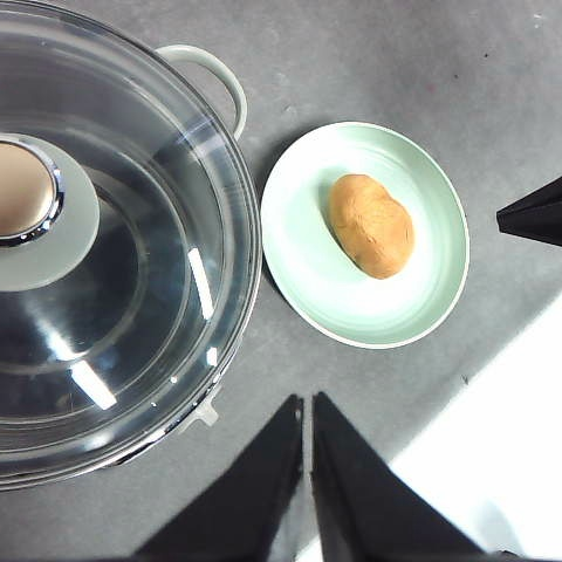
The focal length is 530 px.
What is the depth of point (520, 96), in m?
0.597
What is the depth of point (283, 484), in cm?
8.5
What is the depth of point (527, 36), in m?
0.619
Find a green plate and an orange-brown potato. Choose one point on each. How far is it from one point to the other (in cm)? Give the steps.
Green plate: pixel (323, 282), depth ≈ 46.9 cm
Orange-brown potato: pixel (370, 226), depth ≈ 43.9 cm
Difference across the image ≈ 6.0 cm
Depth difference = 46.9 − 43.9 = 3.0 cm
Total distance = √(difference across the image² + depth difference²) = √(6.0² + 3.0²) = 6.7 cm
